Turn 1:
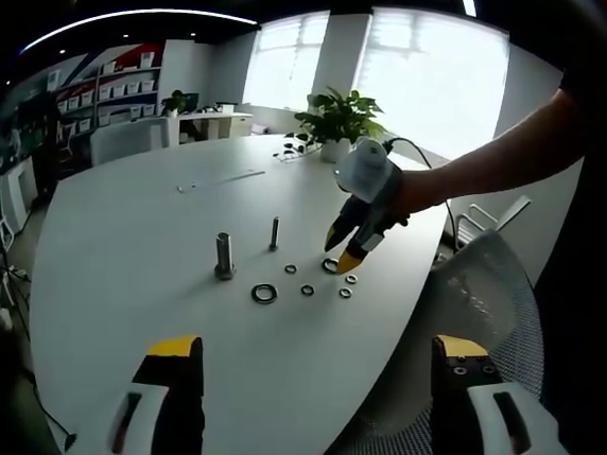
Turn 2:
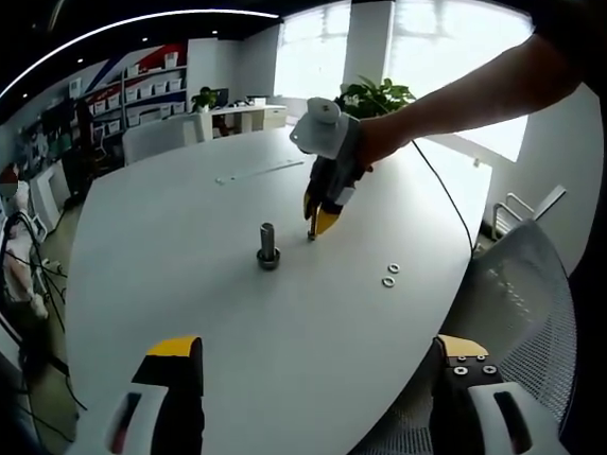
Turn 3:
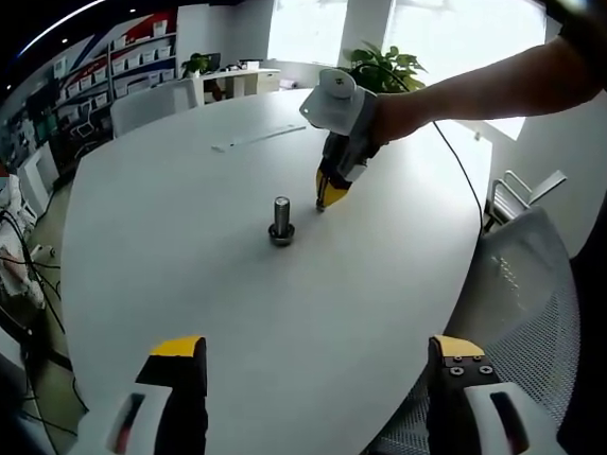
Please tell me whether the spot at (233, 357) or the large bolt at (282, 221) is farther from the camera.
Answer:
The large bolt at (282, 221)
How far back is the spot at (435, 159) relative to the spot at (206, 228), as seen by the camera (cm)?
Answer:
Approximately 31.9 cm
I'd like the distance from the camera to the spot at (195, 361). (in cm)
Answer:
Approximately 7.4 cm
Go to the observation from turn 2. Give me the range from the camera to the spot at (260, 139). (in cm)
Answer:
Approximately 102.9 cm
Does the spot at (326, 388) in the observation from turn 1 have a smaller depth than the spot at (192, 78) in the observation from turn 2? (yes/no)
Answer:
Yes
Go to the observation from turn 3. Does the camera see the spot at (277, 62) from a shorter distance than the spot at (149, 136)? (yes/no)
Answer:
No
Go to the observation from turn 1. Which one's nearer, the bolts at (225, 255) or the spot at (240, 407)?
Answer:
The spot at (240, 407)
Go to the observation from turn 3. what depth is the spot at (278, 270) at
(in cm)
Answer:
Approximately 27.6 cm
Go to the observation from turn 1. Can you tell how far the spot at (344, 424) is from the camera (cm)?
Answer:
Approximately 15.5 cm
